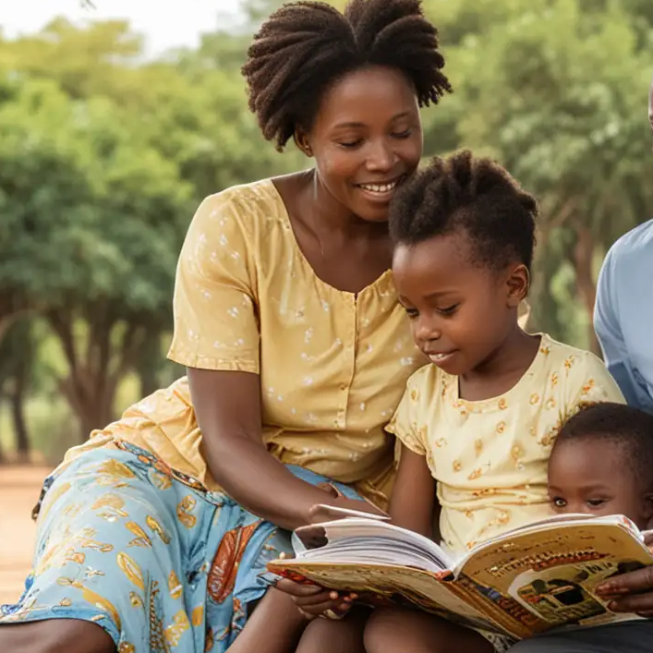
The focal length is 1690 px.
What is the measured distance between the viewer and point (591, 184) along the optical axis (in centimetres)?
2370

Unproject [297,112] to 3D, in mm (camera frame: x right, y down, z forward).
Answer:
(-72, -541, 4257)

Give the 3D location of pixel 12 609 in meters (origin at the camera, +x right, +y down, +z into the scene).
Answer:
(-0.71, 0.64, 3.92)

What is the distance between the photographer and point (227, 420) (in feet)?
13.5

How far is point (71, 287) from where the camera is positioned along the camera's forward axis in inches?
1163

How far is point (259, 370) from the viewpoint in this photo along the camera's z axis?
420 centimetres

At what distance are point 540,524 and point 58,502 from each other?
1.52 metres

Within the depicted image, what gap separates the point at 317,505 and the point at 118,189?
90.1 ft

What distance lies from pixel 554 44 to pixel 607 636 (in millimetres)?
20760

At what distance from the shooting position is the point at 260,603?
3.95 meters

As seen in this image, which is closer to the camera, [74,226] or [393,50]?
[393,50]

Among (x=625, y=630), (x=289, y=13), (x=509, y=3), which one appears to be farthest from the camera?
(x=509, y=3)

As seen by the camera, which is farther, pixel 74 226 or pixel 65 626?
pixel 74 226

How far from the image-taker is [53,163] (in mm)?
29744

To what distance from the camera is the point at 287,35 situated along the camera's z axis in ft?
14.0

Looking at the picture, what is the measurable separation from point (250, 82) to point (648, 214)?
2021 cm

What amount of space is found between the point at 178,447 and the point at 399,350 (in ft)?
2.02

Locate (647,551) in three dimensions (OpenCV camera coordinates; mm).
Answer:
(605, 424, 3171)

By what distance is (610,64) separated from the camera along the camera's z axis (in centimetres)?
2342

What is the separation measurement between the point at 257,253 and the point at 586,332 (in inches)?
1250

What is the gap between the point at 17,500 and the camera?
69.4 ft

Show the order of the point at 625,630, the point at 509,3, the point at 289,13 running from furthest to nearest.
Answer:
the point at 509,3 → the point at 289,13 → the point at 625,630

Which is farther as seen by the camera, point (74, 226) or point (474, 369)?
point (74, 226)
